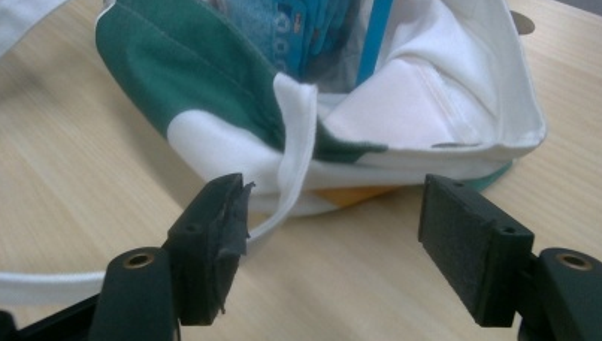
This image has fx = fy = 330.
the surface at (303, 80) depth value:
9.2 inches
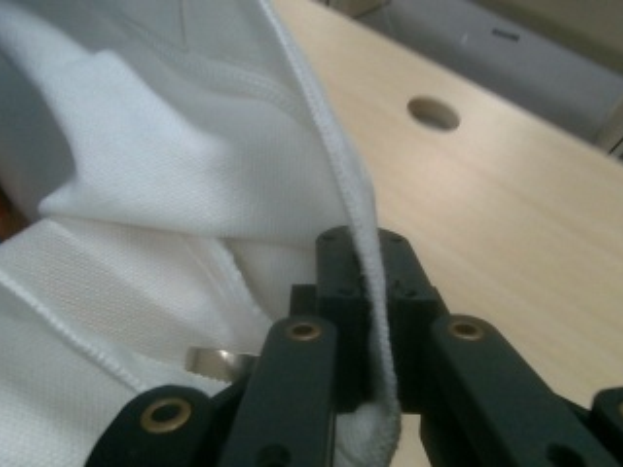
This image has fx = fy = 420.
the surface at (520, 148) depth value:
14.6 inches
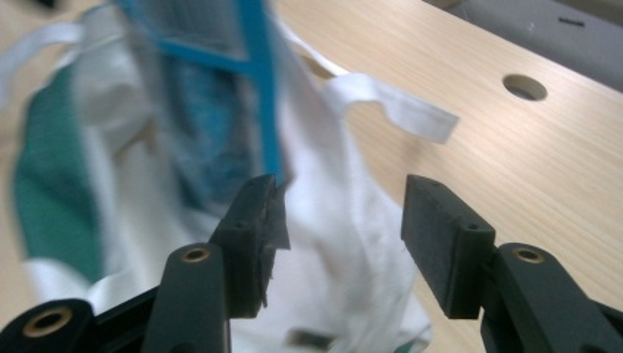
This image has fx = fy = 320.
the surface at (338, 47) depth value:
15.7 inches
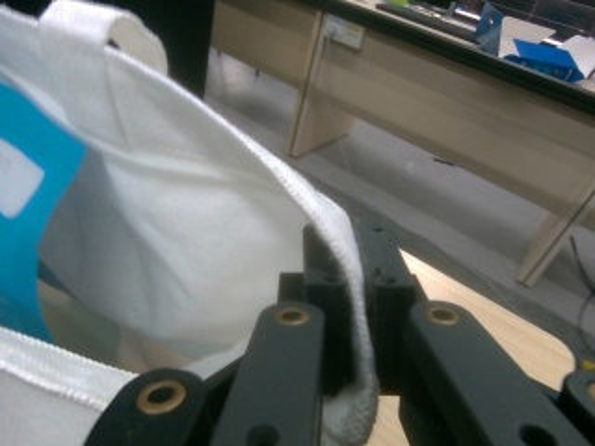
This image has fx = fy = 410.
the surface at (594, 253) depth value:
75.8 inches
